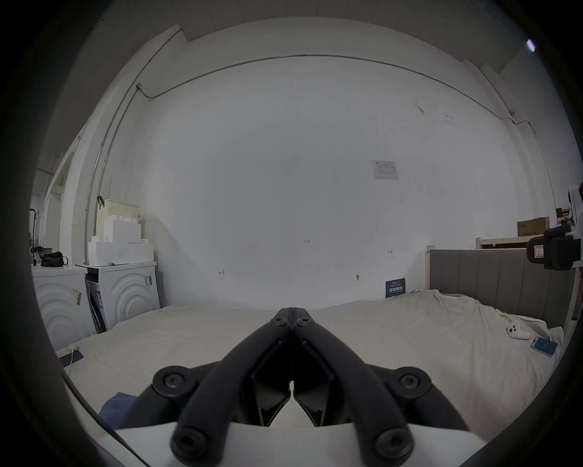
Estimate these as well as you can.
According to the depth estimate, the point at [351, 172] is 119.8 centimetres from the camera.
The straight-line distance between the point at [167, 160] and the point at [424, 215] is 240.2 centimetres.
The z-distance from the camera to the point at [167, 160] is 132.7 centimetres.
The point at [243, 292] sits 117.7 centimetres from the camera.
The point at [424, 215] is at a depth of 113.3 centimetres.
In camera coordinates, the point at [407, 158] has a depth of 117.8 centimetres.
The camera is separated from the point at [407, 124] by 120.1 centimetres.
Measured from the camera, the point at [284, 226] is 119.8 centimetres away.
